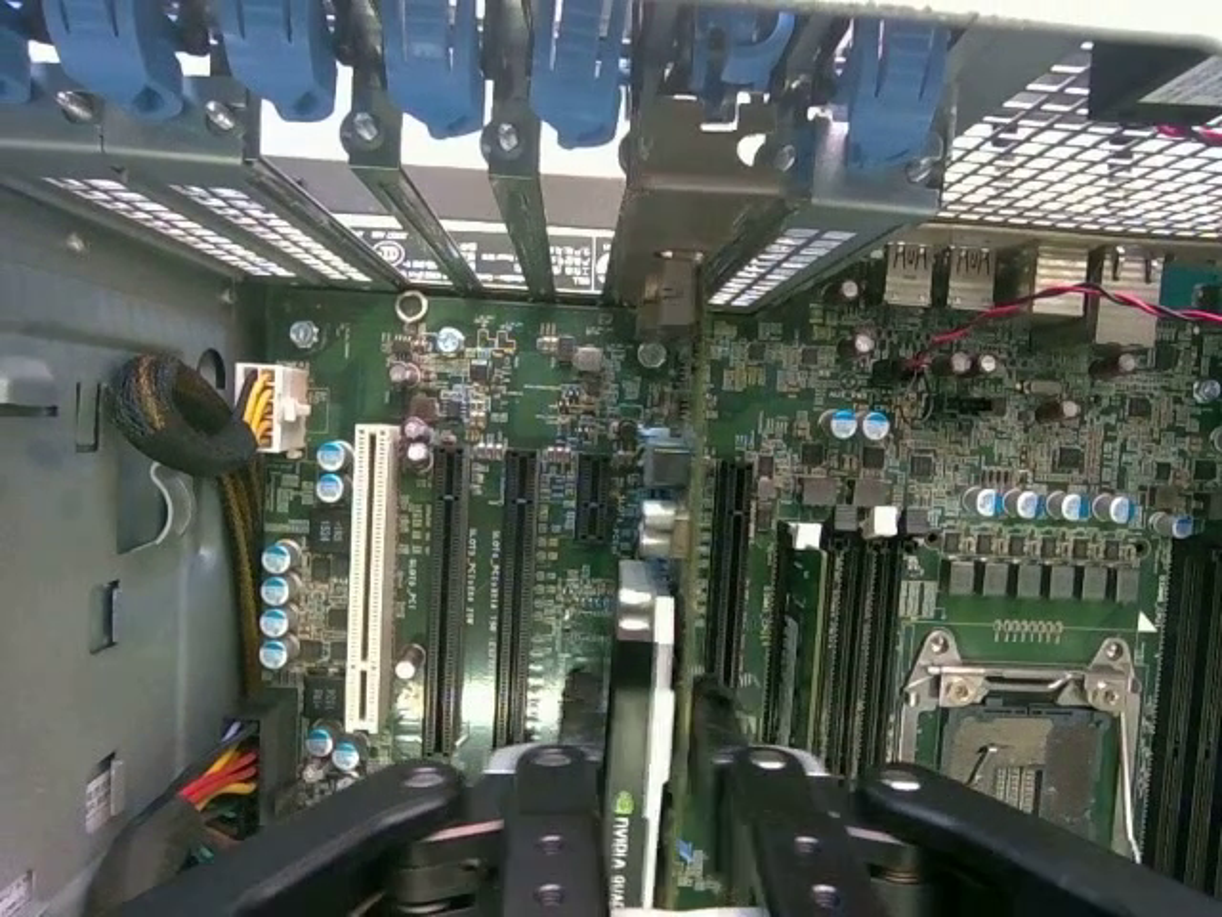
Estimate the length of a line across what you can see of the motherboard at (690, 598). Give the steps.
Physical size ≈ 27.3 cm
Endpoints: (264, 598), (1173, 598)
Size in the image = 1173 − 264 = 909 px
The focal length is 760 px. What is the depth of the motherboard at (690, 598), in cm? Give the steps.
Distance = focal length × physical size / size in the image = 760 × 27.3 / 909 = 22.8 cm
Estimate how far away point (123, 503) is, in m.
0.163
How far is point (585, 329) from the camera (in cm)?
21.9
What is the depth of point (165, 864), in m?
0.163
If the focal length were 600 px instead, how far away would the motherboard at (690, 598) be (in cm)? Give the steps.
Distance = focal length × physical size / size in the image = 600 × 27.3 / 909 = 18.0 cm
